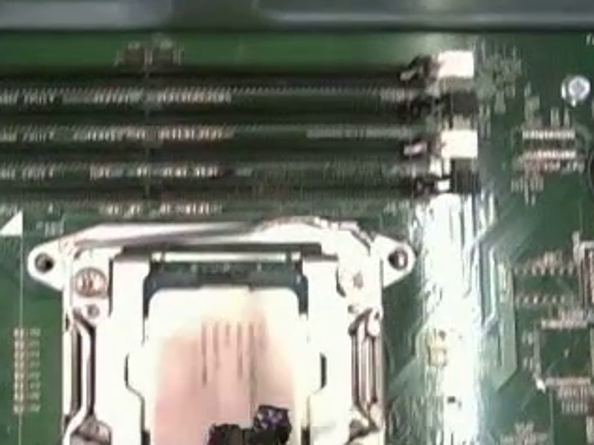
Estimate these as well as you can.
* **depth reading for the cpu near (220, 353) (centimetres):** 19.4
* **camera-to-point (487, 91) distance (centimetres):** 21.6
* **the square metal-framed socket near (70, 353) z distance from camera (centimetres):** 19.2
